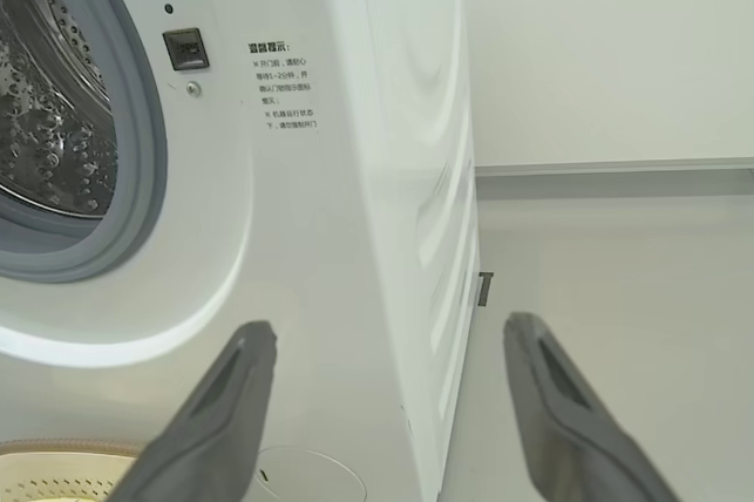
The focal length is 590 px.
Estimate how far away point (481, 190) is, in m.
1.07
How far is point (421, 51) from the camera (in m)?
0.42
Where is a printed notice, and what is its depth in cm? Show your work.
Position in the image: (280, 66)
Endpoints: (277, 42), (294, 130)
Apparent span = sqrt((294 - 277)**2 + (130 - 42)**2) = 90 px
Real span ~ 4.5 cm
Depth = focal length * real span / apparent span = 590 * 4.5 / 90 = 29.5 cm
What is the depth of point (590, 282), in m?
0.82
